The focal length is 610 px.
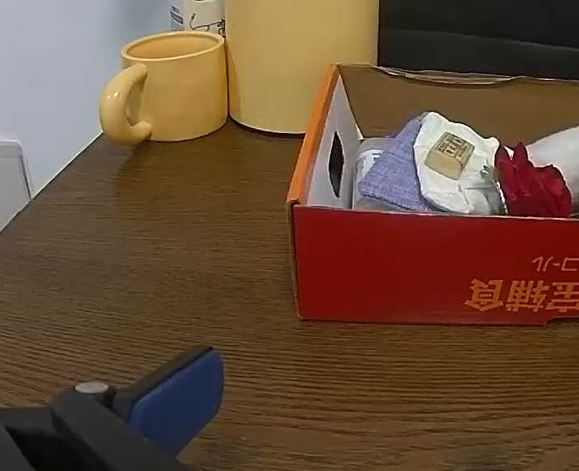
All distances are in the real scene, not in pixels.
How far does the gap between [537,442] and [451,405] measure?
0.044 m

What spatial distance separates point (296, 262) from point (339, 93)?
200mm

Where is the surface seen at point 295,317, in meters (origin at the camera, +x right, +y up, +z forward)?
(0.003, -0.044, 0.329)

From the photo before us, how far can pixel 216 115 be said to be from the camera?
1.784 feet

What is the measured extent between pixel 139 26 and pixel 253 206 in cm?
48.6

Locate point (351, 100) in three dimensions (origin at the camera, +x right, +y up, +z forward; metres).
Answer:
(0.049, 0.110, 0.488)

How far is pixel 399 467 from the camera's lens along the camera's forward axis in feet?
0.792

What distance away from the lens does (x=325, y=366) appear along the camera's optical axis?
29.6 cm

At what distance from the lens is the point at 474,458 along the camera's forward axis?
241mm

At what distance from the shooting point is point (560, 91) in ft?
1.485

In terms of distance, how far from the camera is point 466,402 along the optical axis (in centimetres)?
26.8

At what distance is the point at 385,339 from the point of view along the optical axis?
0.310 m

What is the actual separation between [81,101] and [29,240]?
53.1 cm

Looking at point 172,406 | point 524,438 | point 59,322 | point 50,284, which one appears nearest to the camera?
point 172,406

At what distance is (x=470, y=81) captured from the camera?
463 millimetres

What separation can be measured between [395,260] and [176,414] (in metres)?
0.189

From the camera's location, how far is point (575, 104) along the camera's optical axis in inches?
18.00

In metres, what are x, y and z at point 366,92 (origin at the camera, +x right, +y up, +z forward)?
(0.061, 0.116, 0.482)

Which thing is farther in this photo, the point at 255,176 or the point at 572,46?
the point at 572,46

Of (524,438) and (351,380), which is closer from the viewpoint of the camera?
(524,438)

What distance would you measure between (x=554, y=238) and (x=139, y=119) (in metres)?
0.381

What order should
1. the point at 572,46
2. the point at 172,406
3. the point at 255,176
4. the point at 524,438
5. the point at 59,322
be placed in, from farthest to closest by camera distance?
the point at 572,46
the point at 255,176
the point at 59,322
the point at 524,438
the point at 172,406

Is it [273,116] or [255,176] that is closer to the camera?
[255,176]
